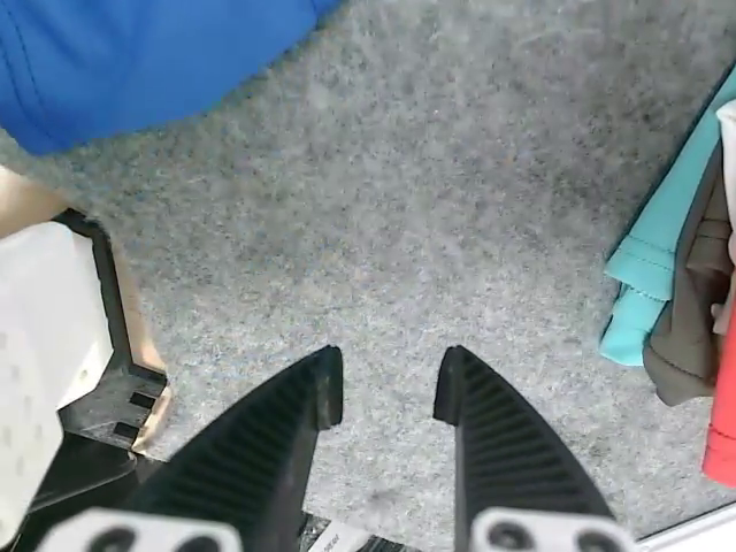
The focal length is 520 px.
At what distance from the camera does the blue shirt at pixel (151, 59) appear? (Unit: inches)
6.4 inches
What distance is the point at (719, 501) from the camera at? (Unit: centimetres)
31.3 centimetres
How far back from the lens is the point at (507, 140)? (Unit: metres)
0.196 metres
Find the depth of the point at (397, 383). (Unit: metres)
0.232 metres
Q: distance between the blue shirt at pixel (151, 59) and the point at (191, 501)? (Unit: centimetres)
13.7 centimetres
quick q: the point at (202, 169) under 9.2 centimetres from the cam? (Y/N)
N
